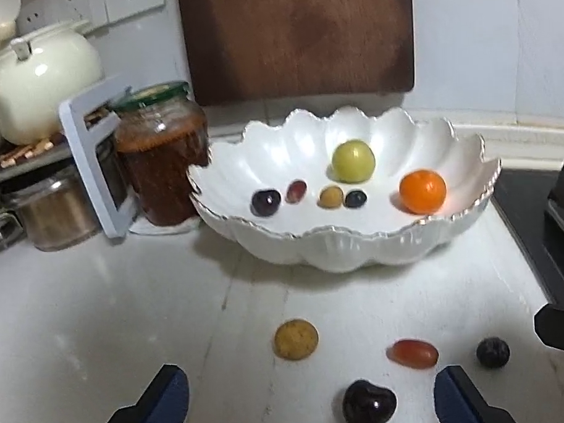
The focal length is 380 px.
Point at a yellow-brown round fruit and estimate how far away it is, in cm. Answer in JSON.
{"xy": [295, 339], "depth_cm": 23.2}
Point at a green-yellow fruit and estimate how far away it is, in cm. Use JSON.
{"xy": [353, 162], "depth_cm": 39.0}
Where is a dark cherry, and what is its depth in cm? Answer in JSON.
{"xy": [368, 404], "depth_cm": 18.9}
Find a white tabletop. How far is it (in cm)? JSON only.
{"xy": [68, 344], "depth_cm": 27.3}
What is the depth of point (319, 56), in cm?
38.5
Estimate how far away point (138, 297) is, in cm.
31.1
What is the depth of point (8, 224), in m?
0.455
